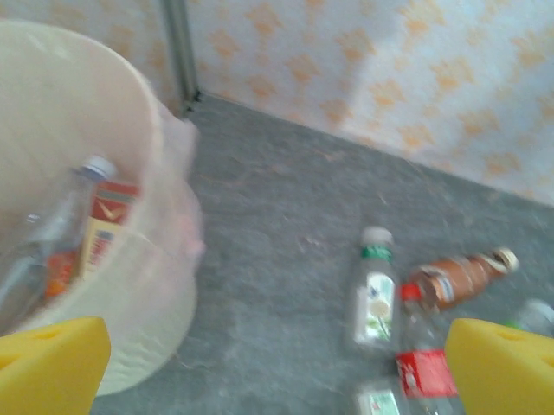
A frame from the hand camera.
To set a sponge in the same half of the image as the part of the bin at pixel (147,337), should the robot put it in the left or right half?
Left

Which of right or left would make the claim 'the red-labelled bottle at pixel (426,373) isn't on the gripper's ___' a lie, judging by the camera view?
Right

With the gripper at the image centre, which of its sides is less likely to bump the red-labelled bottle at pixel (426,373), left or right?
Left

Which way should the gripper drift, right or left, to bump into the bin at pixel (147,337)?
Left

